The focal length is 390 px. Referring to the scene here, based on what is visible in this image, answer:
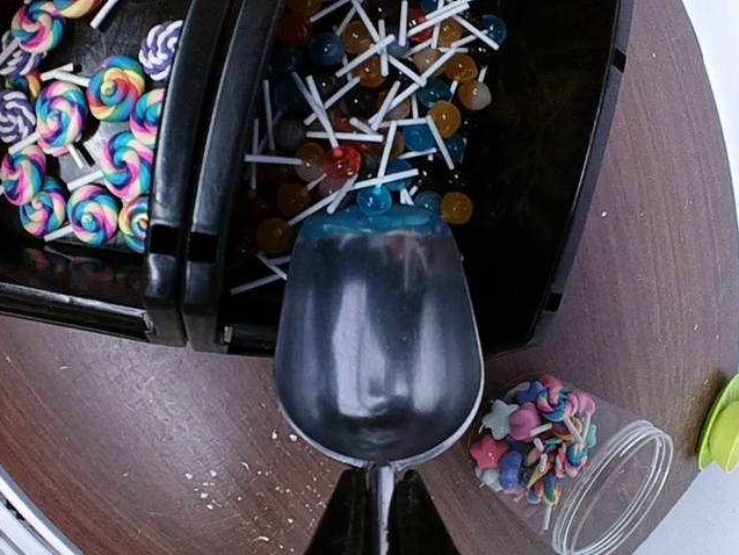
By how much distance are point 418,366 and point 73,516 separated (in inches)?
8.70

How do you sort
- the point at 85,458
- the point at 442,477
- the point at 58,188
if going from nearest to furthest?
the point at 58,188 → the point at 85,458 → the point at 442,477

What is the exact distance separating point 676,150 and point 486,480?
32.6cm

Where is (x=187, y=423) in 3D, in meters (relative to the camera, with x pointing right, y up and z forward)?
(-0.089, -0.071, 0.170)

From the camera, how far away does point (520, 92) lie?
143 millimetres

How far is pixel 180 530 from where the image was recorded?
17.5 centimetres

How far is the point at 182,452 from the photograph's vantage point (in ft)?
0.561

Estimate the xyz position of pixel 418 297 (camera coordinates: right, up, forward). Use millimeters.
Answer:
(14, -6, 114)

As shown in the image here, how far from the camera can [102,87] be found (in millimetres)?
112

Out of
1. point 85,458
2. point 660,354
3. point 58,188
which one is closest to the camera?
point 58,188

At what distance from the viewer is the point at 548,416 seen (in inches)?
7.71

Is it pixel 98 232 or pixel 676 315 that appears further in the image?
pixel 676 315

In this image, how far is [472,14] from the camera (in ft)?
0.496

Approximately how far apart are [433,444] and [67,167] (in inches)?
6.67

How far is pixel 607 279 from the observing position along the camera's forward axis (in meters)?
0.252

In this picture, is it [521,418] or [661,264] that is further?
[661,264]

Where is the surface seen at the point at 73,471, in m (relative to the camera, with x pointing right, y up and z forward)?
(-0.159, -0.104, 0.151)

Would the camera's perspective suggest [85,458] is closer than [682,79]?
Yes

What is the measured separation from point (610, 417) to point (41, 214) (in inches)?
11.35

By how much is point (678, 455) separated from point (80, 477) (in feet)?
1.991

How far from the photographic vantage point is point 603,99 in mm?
105

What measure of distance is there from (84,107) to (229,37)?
0.299 feet

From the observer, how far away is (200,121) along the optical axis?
77 mm
